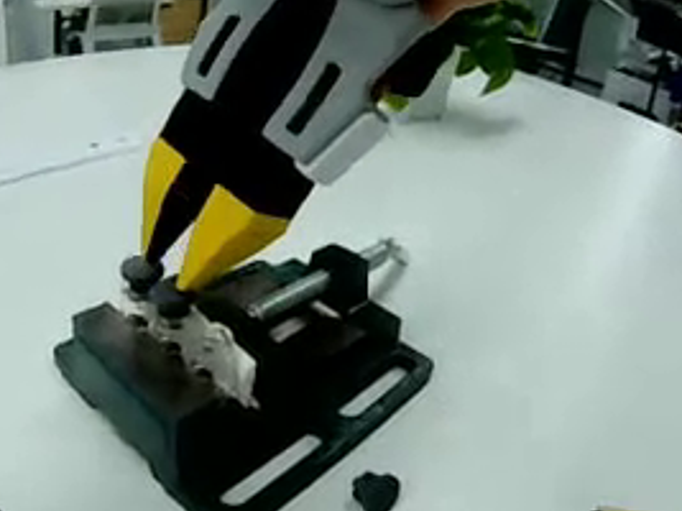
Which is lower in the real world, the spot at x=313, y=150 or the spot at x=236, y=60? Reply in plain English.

It's the spot at x=313, y=150.

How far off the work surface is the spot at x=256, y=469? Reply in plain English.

It's 0 inches up.

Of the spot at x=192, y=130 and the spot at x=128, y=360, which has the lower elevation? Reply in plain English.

It's the spot at x=128, y=360.

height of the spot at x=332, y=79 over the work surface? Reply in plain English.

Its height is 6 inches.

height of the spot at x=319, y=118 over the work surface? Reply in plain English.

It's 6 inches up.

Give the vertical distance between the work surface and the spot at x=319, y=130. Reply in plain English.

Its height is 5 inches.

